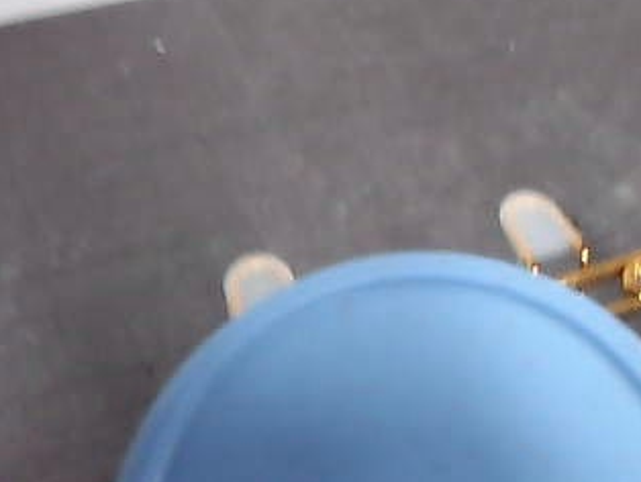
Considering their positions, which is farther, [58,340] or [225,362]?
[58,340]

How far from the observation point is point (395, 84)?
0.55 m

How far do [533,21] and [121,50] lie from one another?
0.26 m

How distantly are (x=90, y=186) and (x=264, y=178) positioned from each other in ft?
0.28

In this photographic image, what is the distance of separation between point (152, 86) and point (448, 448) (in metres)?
0.49

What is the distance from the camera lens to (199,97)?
54.5 centimetres

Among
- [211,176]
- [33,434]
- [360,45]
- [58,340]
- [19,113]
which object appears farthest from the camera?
[360,45]

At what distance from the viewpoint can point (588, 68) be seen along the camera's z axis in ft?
1.85

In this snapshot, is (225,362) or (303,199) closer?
(225,362)

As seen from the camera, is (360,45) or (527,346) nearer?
(527,346)

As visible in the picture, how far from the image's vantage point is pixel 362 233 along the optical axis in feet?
1.54

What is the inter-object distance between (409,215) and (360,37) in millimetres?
158

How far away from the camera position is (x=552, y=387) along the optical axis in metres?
0.09

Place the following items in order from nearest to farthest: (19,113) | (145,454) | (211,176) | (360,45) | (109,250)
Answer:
(145,454)
(109,250)
(211,176)
(19,113)
(360,45)

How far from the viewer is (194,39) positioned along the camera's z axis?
1.914 feet

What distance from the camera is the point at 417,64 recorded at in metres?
0.57

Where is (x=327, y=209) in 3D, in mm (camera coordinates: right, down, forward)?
(4, -16, 481)

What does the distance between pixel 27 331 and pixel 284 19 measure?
0.885 feet

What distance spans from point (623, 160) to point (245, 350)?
0.46 metres

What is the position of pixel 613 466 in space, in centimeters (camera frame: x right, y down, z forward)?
(2.7, 2.1, 8.4)

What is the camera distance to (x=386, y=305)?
92 mm

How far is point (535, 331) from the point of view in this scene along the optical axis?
0.09 meters

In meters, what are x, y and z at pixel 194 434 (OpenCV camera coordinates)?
(-0.012, 0.018, 0.088)
